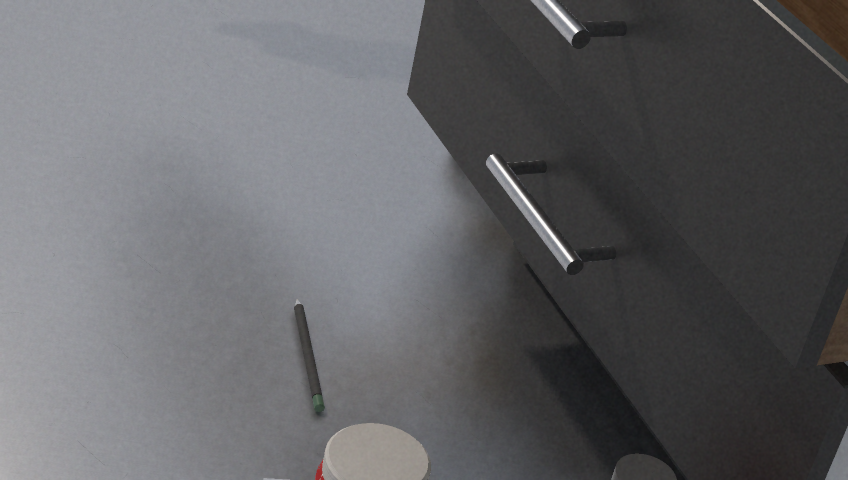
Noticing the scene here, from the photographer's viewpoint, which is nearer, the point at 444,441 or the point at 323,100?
the point at 444,441

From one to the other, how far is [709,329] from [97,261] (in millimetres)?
542

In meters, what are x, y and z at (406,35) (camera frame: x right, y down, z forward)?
(-0.018, -0.205, 1.611)

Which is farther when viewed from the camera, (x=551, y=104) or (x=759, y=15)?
(x=551, y=104)

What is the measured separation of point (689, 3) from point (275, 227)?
1.909ft

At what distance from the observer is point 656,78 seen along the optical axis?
80.6cm

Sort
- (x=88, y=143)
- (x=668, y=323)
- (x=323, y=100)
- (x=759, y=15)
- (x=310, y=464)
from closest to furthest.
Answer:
(x=759, y=15)
(x=668, y=323)
(x=310, y=464)
(x=88, y=143)
(x=323, y=100)

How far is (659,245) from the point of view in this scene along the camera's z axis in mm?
880

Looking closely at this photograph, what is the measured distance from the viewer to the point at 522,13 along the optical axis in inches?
36.59

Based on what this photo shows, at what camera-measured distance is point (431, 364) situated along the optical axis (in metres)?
1.180

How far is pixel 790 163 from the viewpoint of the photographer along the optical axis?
71.3 cm

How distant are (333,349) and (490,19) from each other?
0.281 m

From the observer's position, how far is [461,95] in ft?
3.580

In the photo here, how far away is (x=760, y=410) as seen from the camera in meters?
0.808

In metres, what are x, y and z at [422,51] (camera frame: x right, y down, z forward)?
(-0.001, -0.134, 1.143)

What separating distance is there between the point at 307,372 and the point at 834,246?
1.731ft

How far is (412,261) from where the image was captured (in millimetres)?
1285
